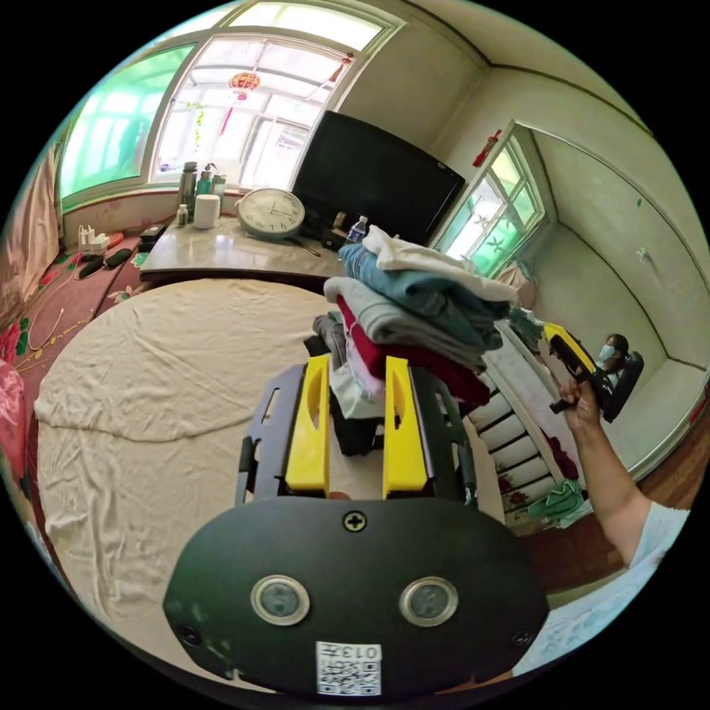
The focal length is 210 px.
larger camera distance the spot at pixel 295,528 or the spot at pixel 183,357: The spot at pixel 183,357
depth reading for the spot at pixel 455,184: 918 millimeters
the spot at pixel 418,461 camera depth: 68 millimeters
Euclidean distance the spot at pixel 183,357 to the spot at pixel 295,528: 445 millimeters
